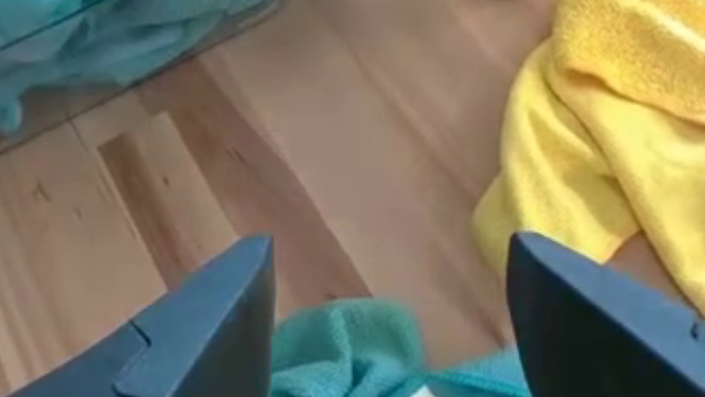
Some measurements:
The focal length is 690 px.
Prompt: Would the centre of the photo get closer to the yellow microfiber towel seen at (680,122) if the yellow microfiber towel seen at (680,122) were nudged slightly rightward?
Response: no

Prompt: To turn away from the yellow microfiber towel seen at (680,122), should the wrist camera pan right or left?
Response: left

